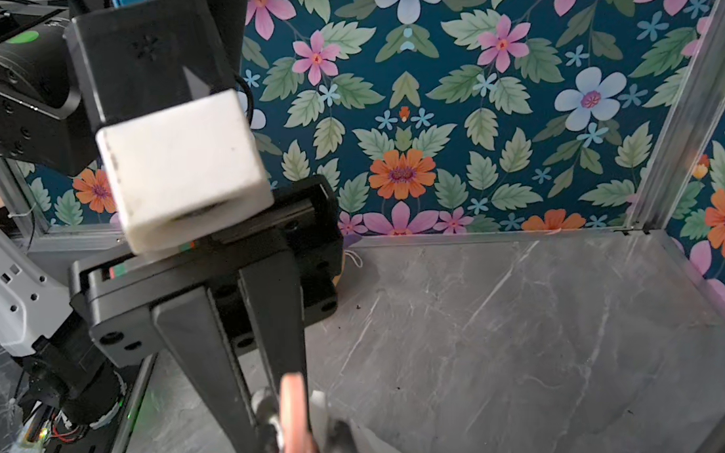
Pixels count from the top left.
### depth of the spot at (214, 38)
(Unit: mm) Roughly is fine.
90 mm.

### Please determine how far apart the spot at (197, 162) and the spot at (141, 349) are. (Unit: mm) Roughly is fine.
95 mm.

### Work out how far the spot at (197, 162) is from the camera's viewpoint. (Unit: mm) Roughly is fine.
81 mm.

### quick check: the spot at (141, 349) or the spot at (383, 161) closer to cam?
The spot at (141, 349).

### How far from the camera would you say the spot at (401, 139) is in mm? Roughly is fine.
688 mm.

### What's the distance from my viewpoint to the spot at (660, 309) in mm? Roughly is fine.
632 mm.

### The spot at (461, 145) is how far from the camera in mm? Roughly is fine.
697 mm.

